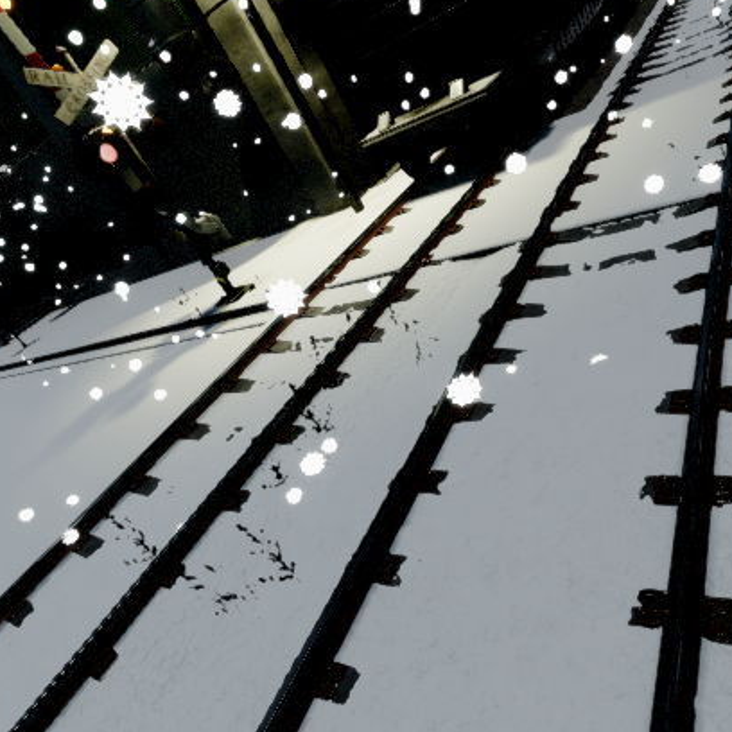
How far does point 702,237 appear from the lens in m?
5.20

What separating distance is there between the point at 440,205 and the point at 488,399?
6.22 metres

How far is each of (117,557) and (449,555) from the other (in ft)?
13.2

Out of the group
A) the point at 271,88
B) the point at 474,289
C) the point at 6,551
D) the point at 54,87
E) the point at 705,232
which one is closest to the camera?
the point at 705,232

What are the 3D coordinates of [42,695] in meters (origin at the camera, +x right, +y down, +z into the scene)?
(-2.49, 2.55, 4.78)

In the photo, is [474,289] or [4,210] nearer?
[474,289]

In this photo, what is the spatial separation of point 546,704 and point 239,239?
15842mm

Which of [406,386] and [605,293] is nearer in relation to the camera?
[605,293]

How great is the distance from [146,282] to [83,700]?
54.9 feet

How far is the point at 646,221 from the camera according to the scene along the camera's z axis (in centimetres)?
617

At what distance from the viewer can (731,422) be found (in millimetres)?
3524

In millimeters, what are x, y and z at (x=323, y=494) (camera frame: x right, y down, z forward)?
(-363, 1166, 5340)

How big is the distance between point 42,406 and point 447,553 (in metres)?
12.8

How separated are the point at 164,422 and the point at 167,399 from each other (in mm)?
886

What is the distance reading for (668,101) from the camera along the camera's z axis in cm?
886

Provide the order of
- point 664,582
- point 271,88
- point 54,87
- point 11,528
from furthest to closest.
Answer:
point 271,88 → point 54,87 → point 11,528 → point 664,582

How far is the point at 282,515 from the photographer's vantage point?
550 centimetres

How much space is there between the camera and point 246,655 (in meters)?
4.22

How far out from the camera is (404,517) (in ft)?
14.4

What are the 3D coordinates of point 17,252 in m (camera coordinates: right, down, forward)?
(-13.63, -4.53, 23.72)

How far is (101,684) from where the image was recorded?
4830mm

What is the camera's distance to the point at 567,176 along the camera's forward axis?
7.78 m

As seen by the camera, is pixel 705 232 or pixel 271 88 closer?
pixel 705 232
